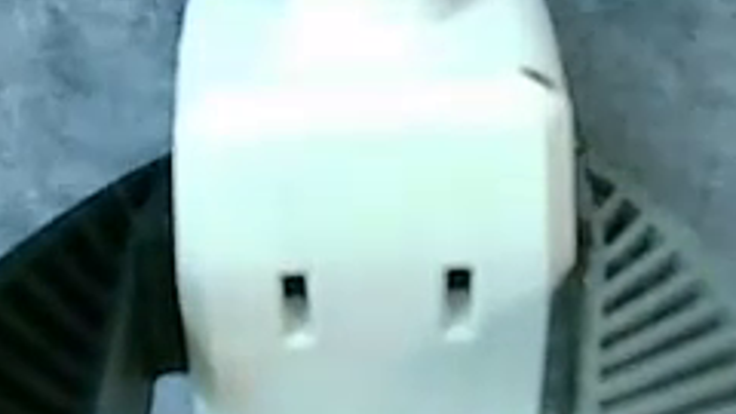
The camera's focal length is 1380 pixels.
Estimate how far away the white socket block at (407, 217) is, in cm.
10.4
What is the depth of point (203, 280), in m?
0.107
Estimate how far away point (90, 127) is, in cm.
12.1
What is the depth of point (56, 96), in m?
0.120
